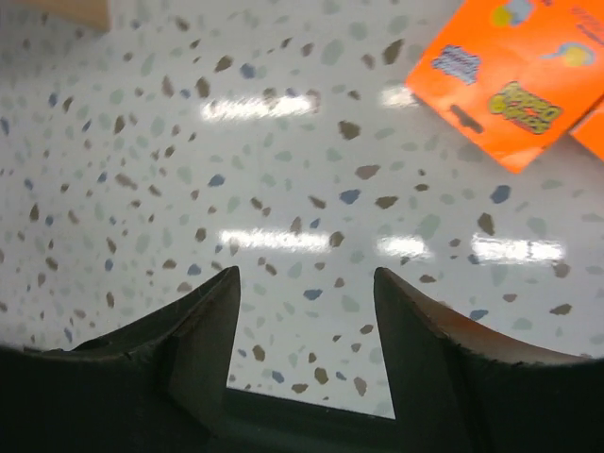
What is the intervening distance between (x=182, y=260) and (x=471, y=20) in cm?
33.6

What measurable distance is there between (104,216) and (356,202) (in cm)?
29.4

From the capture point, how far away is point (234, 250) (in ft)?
1.240

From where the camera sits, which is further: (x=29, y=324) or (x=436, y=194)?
(x=29, y=324)

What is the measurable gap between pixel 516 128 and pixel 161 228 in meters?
0.342

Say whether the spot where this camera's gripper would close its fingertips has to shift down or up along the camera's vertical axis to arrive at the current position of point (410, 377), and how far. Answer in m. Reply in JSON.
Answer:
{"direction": "down", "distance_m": 0.020}

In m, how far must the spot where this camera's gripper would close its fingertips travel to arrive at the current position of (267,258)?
0.222

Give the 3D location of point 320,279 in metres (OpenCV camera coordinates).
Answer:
(0.010, 0.045, 0.355)

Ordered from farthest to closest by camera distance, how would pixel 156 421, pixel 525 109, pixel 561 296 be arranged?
1. pixel 561 296
2. pixel 525 109
3. pixel 156 421

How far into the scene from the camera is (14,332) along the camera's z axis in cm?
52.6

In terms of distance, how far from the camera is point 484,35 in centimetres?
23.4

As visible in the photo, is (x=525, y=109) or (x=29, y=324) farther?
(x=29, y=324)

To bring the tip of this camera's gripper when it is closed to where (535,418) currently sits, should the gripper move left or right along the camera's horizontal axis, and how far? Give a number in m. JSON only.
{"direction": "right", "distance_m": 0.031}

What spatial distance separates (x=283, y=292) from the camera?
1.215ft

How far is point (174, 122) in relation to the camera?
0.368 metres

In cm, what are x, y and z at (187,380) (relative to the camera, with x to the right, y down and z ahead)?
(-2.8, 3.4, 8.5)

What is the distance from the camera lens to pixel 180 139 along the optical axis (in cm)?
37.0

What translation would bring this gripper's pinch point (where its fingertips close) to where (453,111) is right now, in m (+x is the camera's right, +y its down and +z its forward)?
(0.099, -0.099, 0.100)

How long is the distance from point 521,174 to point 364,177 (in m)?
0.121

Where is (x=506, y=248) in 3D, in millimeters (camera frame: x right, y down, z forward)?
(158, 13, 296)

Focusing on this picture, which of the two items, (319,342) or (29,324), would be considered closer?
(319,342)

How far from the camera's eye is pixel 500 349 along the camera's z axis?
0.227ft

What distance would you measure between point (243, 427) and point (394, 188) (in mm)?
316

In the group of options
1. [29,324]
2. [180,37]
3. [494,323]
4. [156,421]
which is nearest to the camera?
[156,421]

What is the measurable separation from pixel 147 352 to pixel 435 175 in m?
0.278

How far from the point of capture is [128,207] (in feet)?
1.344

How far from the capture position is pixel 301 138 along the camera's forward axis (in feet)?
1.084
